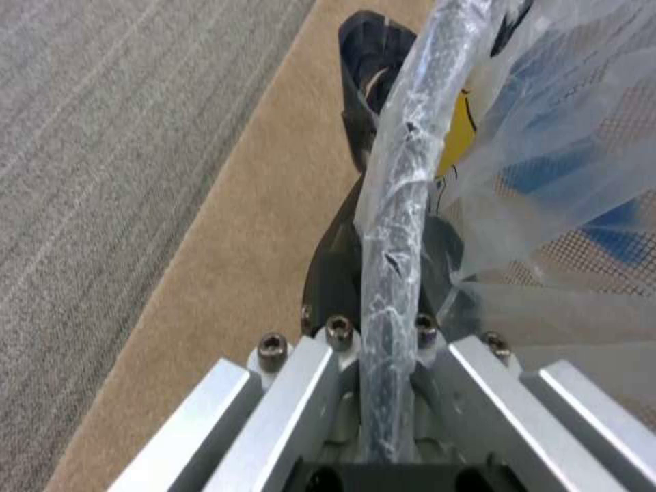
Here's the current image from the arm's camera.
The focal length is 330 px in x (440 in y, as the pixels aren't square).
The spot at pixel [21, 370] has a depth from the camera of 36.6 centimetres.
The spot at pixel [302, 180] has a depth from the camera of 51.6 centimetres.
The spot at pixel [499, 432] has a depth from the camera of 7.2 centimetres.
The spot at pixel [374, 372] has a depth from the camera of 9.2 centimetres.
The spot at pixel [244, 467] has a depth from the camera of 6.3 centimetres.
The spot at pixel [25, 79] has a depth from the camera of 49.7 centimetres.
